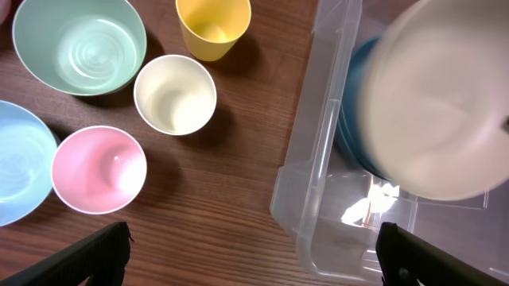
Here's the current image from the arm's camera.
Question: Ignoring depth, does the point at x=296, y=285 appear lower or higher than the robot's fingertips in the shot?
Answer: Lower.

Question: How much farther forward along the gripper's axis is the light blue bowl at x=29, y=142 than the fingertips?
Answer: 18.2 centimeters.

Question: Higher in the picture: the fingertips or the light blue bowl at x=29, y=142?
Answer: The light blue bowl at x=29, y=142.

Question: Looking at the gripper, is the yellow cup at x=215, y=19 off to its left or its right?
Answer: Left.

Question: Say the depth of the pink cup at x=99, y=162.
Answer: 29.3 centimeters.

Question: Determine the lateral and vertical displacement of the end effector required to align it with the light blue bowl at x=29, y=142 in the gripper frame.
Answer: Left 25.0 centimeters and down 5.1 centimeters.

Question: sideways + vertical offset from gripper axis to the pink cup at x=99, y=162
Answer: Left 17.8 centimeters and down 7.6 centimeters.

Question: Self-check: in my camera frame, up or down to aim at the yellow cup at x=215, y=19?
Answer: Up.

